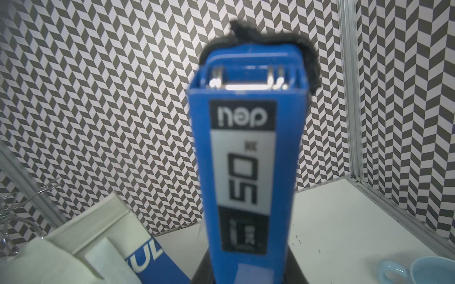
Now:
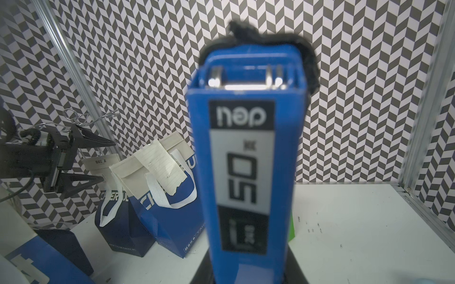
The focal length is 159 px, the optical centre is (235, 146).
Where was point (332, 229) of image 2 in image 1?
[310, 237]
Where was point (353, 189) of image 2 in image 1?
[318, 191]
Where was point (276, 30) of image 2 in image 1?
hidden
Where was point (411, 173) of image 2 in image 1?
[357, 164]
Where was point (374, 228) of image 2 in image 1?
[343, 224]
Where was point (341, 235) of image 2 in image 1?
[319, 240]
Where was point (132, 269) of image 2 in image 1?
out of view
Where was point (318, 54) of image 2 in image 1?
hidden
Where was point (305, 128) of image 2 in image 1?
hidden
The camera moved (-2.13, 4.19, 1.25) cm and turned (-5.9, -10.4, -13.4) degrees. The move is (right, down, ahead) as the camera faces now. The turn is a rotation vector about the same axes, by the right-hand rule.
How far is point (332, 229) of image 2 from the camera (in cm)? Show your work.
In image 1: (310, 237)
Lens distortion: small, but non-square pixels can throw off triangulation
Depth ≈ 43.2 cm
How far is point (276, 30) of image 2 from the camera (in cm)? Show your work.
In image 1: hidden, so can't triangulate
Depth ≈ 45.0 cm
